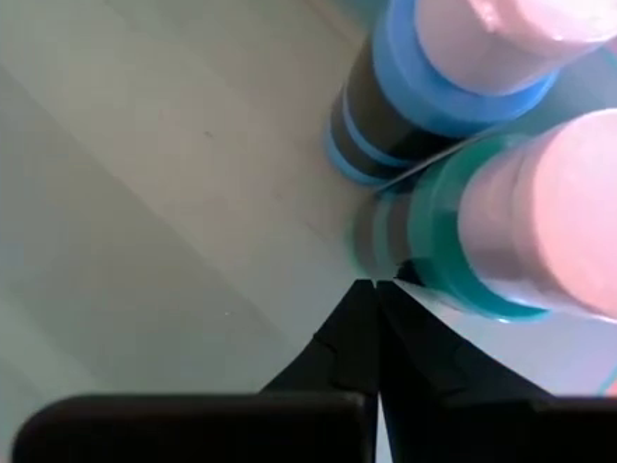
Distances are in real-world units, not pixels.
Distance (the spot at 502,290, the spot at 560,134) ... 2.9 cm
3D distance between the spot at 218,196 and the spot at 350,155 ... 4.6 cm
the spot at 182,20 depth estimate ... 14.9 cm
